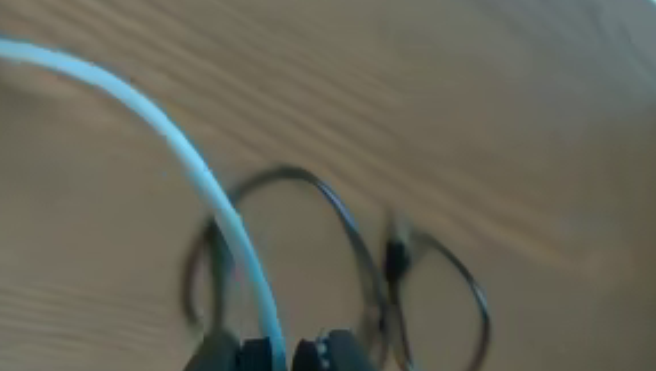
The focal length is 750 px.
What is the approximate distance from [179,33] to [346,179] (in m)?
0.142

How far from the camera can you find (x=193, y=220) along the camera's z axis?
383 millimetres

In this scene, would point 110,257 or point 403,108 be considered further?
point 403,108

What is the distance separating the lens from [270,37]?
437 mm

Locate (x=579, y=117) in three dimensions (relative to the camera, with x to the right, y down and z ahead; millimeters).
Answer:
(231, -64, 700)

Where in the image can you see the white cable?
[3, 51]

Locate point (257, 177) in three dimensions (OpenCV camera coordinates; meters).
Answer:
(-0.040, -0.005, 0.417)

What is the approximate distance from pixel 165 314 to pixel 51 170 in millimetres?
90

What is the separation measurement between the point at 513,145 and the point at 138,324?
365 millimetres

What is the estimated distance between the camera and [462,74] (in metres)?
0.576

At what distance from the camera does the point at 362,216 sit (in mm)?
474

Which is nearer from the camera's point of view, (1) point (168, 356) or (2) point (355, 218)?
(1) point (168, 356)

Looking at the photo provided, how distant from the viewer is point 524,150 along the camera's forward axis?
0.622 metres

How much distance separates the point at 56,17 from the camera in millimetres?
341

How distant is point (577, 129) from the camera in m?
0.693

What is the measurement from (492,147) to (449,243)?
0.101 meters

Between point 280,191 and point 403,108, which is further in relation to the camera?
point 403,108

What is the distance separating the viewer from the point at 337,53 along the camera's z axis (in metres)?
0.477
